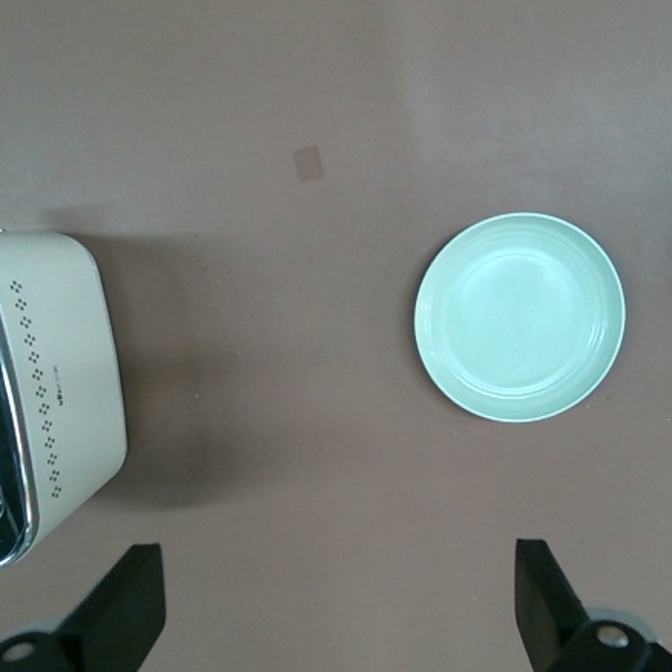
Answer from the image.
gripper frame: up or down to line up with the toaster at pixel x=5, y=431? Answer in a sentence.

You'd move down.

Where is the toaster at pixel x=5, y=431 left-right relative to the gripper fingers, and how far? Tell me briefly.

Best guess: 9.9 in to the left.

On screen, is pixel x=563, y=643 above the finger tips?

No.

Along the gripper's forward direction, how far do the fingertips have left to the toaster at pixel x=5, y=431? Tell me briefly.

9.7 in ahead.

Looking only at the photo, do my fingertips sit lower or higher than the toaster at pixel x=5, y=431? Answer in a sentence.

In the photo, the fingertips appear lower than the toaster at pixel x=5, y=431.

